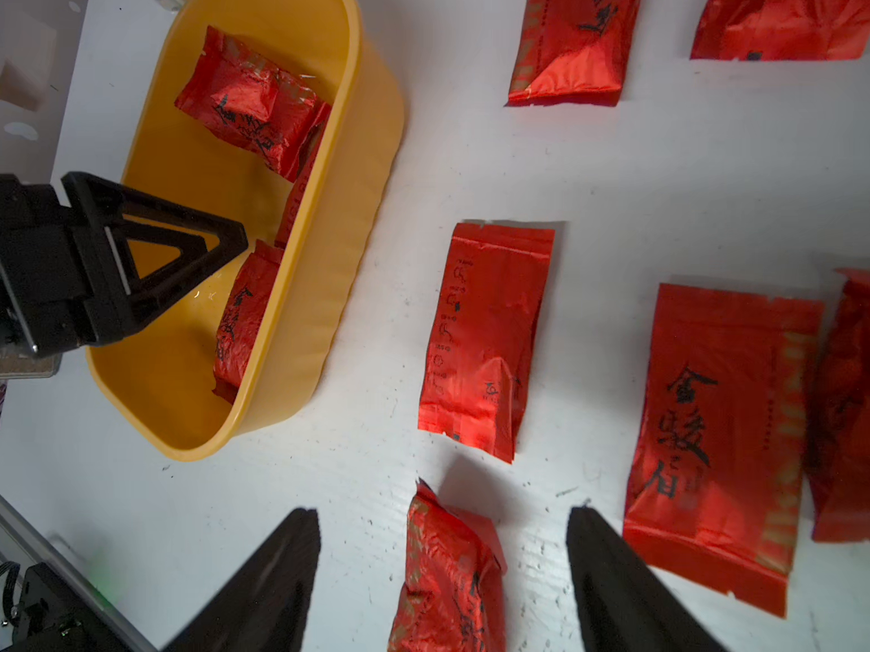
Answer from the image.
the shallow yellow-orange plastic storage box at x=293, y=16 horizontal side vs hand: Left.
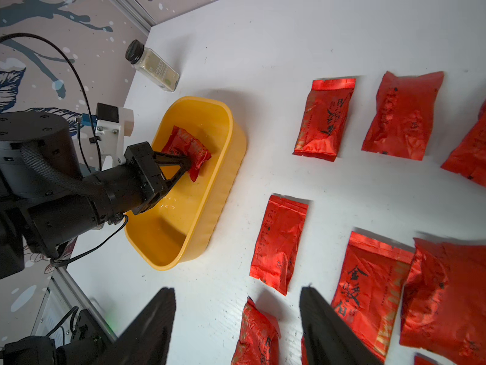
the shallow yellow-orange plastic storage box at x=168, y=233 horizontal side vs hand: Left.
